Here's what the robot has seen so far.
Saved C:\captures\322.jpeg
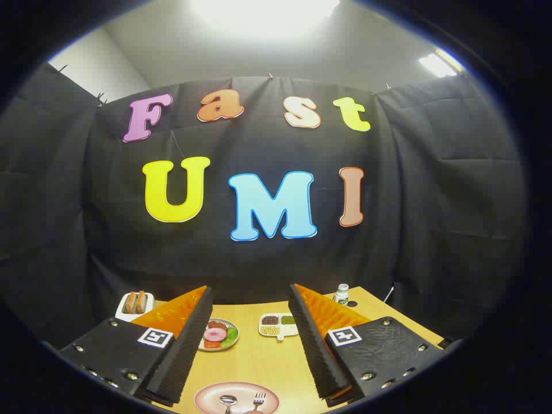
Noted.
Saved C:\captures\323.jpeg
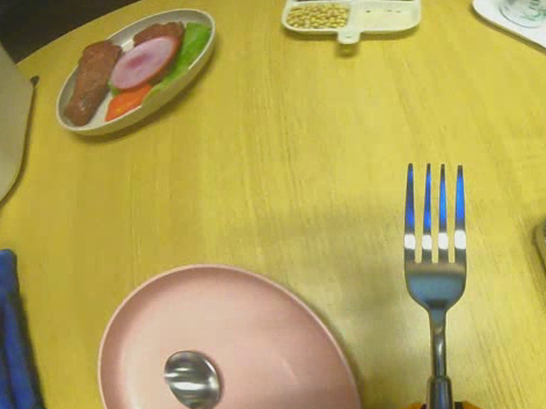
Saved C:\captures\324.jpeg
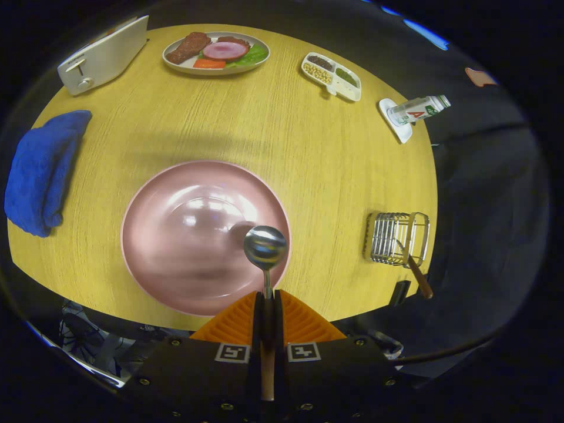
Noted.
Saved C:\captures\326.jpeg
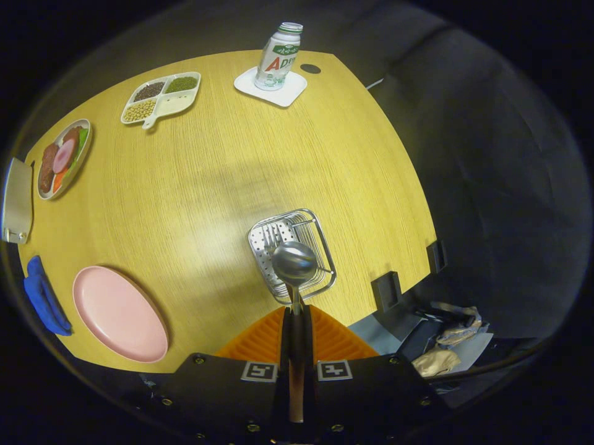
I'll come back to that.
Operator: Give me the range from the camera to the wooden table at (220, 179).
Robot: About 29.6 cm.
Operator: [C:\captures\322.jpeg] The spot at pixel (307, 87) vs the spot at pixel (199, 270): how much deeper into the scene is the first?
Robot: About 13.3 cm.
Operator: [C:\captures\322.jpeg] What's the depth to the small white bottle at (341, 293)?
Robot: About 59.1 cm.
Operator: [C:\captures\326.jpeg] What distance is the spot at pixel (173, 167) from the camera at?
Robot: About 27.6 cm.
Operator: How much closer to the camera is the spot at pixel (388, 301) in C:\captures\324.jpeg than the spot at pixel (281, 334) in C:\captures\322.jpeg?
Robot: 12.4 cm.
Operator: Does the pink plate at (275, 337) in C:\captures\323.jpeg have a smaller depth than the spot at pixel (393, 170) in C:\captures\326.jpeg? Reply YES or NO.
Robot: YES.
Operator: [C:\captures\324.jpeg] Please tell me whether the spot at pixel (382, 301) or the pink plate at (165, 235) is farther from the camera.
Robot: The spot at pixel (382, 301).
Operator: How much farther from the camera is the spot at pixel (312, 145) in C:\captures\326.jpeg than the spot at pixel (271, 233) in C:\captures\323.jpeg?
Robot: 4.9 cm.
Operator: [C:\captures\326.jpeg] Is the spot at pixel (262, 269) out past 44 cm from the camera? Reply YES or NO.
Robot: NO.
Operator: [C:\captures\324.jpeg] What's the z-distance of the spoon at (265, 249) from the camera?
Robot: About 14.5 cm.
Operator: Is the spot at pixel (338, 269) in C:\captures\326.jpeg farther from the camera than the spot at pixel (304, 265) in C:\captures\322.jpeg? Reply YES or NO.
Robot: NO.
